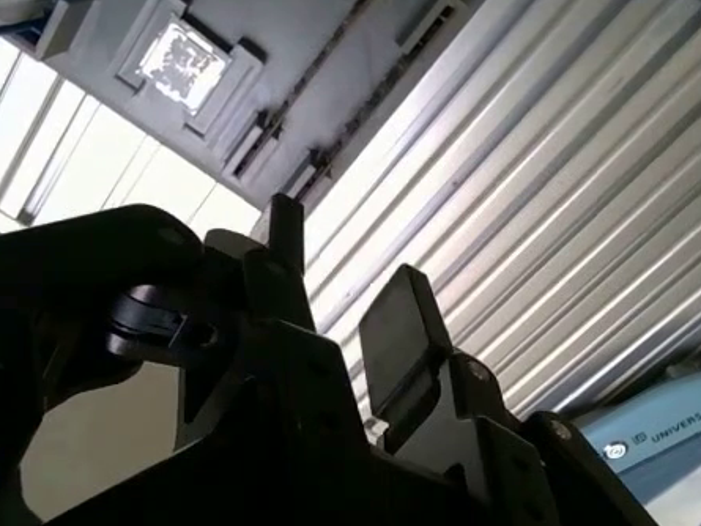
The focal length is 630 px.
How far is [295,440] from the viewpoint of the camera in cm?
7.3

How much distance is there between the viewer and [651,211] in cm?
39.0

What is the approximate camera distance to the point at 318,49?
331mm

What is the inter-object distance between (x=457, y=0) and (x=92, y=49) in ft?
0.624

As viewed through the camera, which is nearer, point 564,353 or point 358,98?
point 358,98

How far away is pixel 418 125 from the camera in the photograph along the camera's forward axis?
360 millimetres

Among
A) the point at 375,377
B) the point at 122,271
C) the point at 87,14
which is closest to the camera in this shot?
the point at 122,271

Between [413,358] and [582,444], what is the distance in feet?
0.115

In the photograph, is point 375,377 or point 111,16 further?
point 111,16

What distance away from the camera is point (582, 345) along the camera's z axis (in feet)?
1.425

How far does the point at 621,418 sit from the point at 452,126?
0.227m

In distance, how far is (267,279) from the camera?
0.112 meters

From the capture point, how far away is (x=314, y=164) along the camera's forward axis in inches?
13.73

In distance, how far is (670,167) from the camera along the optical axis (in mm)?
378

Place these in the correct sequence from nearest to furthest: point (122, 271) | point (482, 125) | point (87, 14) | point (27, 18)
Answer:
point (122, 271), point (27, 18), point (87, 14), point (482, 125)

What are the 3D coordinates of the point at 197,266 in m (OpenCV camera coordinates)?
(-0.027, 0.001, 0.107)

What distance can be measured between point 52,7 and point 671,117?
0.336 meters

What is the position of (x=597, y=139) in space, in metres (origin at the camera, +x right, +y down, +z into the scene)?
(0.143, -0.071, 0.368)

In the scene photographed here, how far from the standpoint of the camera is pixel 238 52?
1.056 feet

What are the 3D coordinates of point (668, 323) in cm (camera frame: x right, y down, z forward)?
(21.5, 4.1, 42.9)

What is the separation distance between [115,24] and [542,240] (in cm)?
27.6
